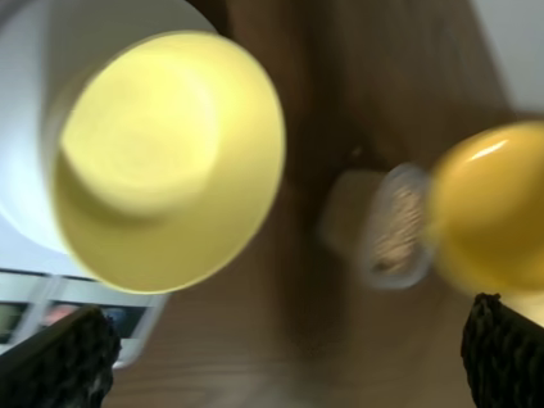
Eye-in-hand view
How far forward of the tool tip is the yellow scoop at (534, 190), along the tool axis, in cm? Answer in a sentence.
The remaining forward travel before the fingers are even with the yellow scoop at (534, 190) is 13.5 centimeters.

How far is it, along the gripper's heading, from the fingertips to the pale yellow bowl at (172, 153), in cm? Answer in a sentence.
The gripper's remaining advance to be level with the pale yellow bowl at (172, 153) is 14.1 centimeters.

gripper axis vs the pale yellow bowl at (172, 153): inside 3 centimeters?
no

Should the end effector go left or right so it's aligned with the yellow scoop at (534, 190)? Answer in a sentence.
The side of the gripper that the yellow scoop at (534, 190) is on is the right.

